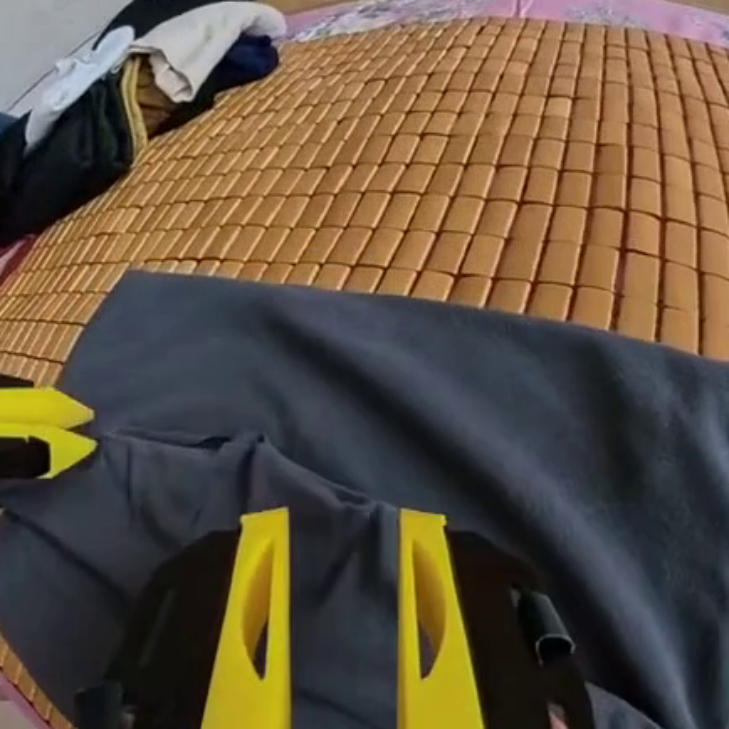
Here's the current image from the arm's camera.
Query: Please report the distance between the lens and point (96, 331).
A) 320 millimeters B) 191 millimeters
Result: A
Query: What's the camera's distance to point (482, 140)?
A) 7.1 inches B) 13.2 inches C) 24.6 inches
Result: B
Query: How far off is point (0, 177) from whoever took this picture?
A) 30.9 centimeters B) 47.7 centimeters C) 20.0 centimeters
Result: B
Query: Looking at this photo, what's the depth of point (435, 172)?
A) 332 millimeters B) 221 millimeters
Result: A
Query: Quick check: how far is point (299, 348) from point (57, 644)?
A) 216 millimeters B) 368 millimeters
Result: A
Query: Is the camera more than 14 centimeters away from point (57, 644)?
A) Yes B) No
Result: A
